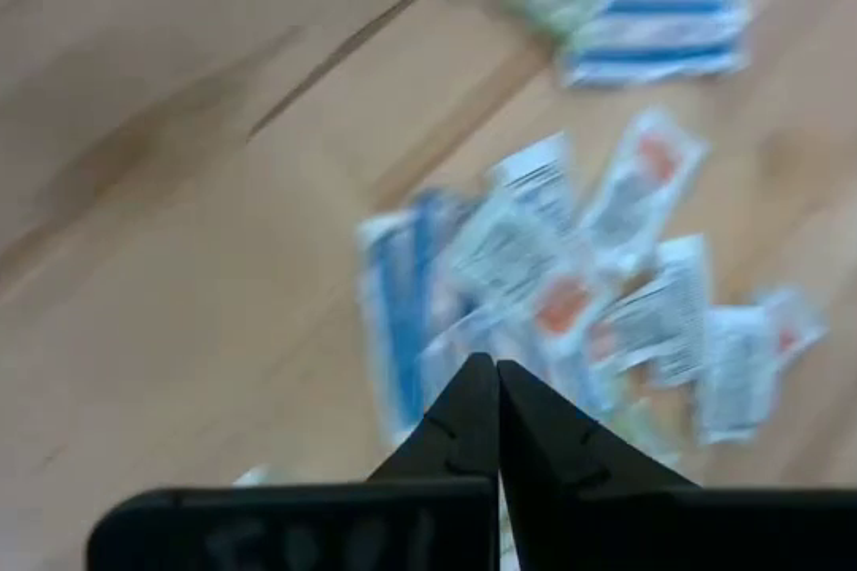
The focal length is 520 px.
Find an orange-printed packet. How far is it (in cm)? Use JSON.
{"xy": [510, 260], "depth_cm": 17.8}
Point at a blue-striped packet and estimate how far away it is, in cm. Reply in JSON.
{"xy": [651, 40], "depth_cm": 19.4}
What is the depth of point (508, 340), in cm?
18.0
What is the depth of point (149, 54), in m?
0.134
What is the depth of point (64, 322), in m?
0.133
